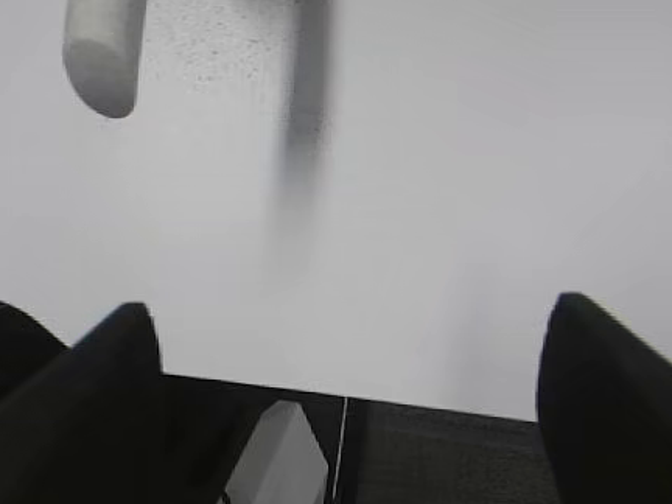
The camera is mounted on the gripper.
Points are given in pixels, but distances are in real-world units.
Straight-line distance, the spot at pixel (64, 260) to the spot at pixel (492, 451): 93 centimetres.
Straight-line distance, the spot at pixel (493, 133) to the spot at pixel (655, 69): 8 centimetres.
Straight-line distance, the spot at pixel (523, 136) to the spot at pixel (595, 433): 26 centimetres.
